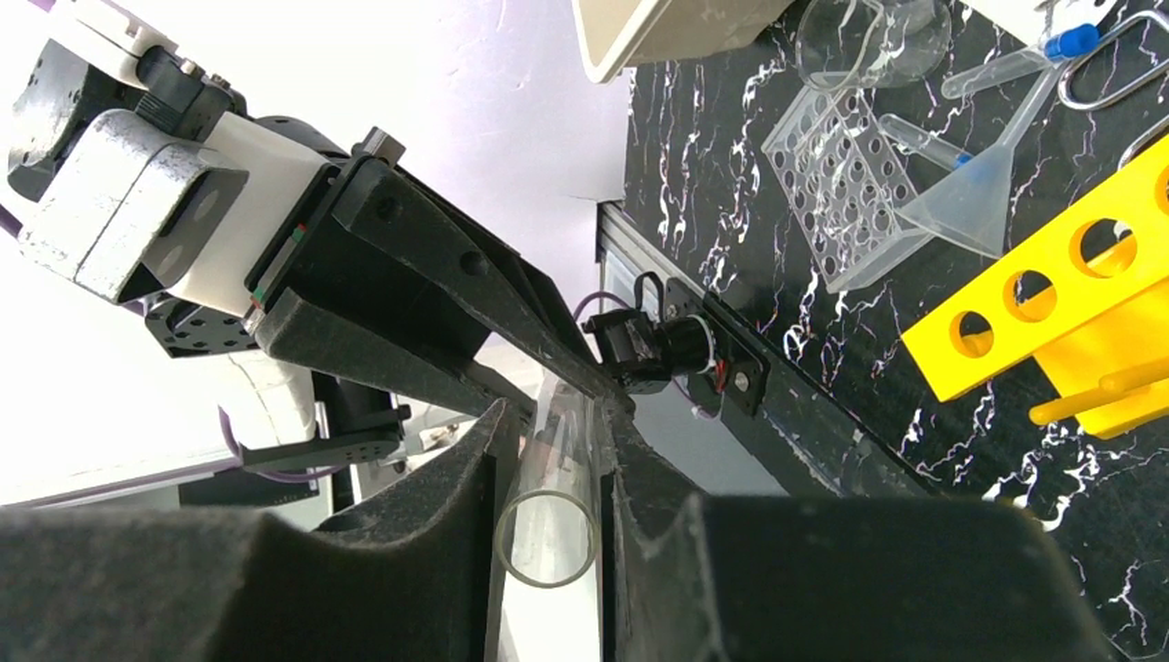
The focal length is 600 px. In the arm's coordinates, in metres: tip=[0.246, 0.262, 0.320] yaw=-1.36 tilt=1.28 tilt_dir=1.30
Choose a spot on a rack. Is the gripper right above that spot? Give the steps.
Rack: pixel (1077, 295)
Spot straight below the gripper: (1115, 307)
Gap right in the picture ≈ -0.012 m
Gap up in the picture ≈ 0.000 m
Picture right, in the arm's axes = (cos(yaw), sin(yaw)) = (cos(-1.36), sin(-1.36)) = (0.209, -0.978)
Picture up, in the arm's axes = (-sin(yaw), cos(yaw)) = (0.978, 0.209)
Move = gap right × picture right + gap up × picture up = -0.012 × (0.209, -0.978) + 0.000 × (0.978, 0.209) = (-0.003, 0.012) m
Goal = tip + move = (0.246, 0.262) + (-0.003, 0.012) = (0.243, 0.274) m
Distance to move = √((-0.003)² + 0.012²) = 0.012 m
Lined up (within 0.02 m)? 0.012 < 0.02, so yes
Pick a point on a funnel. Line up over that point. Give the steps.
Funnel: pixel (965, 207)
Spot straight below the gripper: (1115, 307)
Gap right in the picture ≈ -0.111 m
Gap up in the picture ≈ 0.011 m
Picture right, in the arm's axes = (cos(yaw), sin(yaw)) = (cos(-1.36), sin(-1.36)) = (0.209, -0.978)
Picture up, in the arm's axes = (-sin(yaw), cos(yaw)) = (0.978, 0.209)
Move = gap right × picture right + gap up × picture up = -0.111 × (0.209, -0.978) + 0.011 × (0.978, 0.209) = (-0.012, 0.111) m
Goal = tip + move = (0.246, 0.262) + (-0.012, 0.111) = (0.234, 0.373) m
Distance to move = √((-0.012)² + 0.111²) = 0.112 m
Lined up already (within 0.02 m)? 0.112 ≥ 0.02, so no
